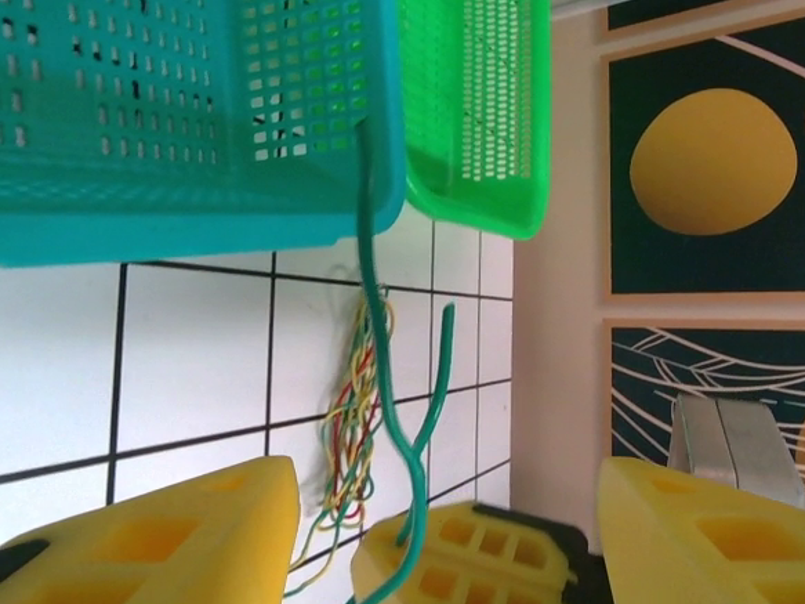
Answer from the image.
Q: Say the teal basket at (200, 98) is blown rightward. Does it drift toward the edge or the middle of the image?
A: the middle
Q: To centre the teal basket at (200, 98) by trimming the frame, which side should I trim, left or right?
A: right
